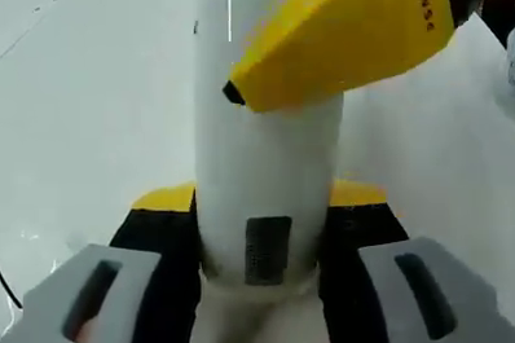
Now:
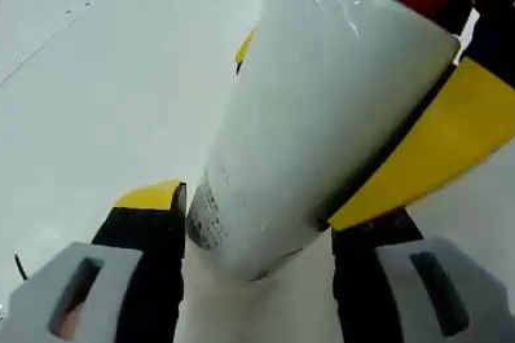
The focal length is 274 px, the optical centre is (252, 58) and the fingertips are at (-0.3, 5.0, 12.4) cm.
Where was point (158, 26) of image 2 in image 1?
[127, 16]
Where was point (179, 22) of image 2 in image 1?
[148, 10]
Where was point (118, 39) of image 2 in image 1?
[87, 31]
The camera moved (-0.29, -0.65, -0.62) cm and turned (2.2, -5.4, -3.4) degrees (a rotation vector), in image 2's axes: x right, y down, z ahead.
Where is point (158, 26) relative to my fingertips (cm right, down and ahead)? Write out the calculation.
Same point in image 1: (127, 16)
Lens distortion: too large to triangulate
Depth ≈ 29.5 cm
Right of the camera ≈ -10.6 cm
Down from the camera ≈ -3.6 cm
Offset = (right, down, depth) - fingertips = (-10.6, -3.6, 29.5) - (-0.3, 5.0, 12.4) = (-10.3, -8.6, 17.1) cm
Between the fingers? no
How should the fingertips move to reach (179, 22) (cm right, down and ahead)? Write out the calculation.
Same point in image 1: (148, 10)
Lens distortion: small
Without the rotation = (148, 10) rotated by (-2.2, 5.4, 3.4) degrees = (180, 17)
Shift in y = 17 - 22 = -5 px, too small to triangulate
Depth ≈ 30.0 cm
Right of the camera ≈ -8.3 cm
Down from the camera ≈ -4.0 cm
Offset = (right, down, depth) - fingertips = (-8.3, -4.0, 30.0) - (-0.3, 5.0, 12.4) = (-8.0, -9.0, 17.6) cm
Between the fingers? no
